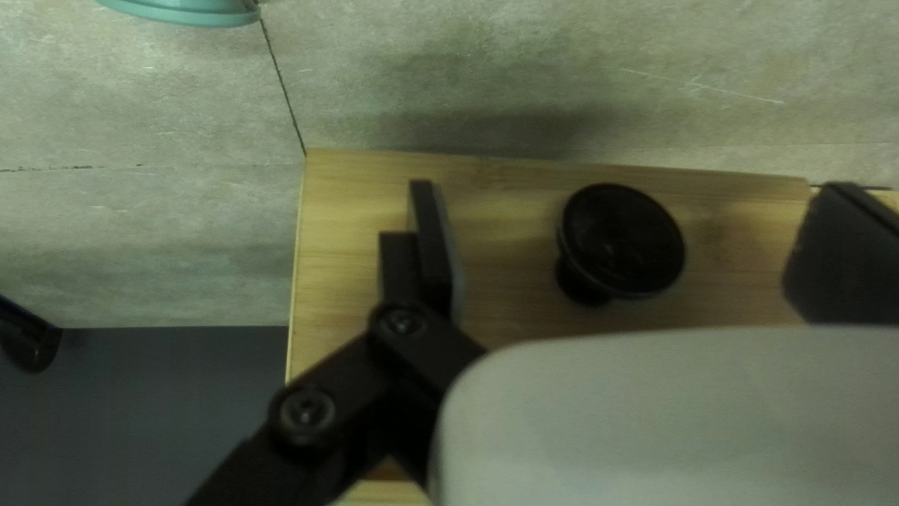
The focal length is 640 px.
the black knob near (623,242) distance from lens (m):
0.157
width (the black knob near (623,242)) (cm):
3.1
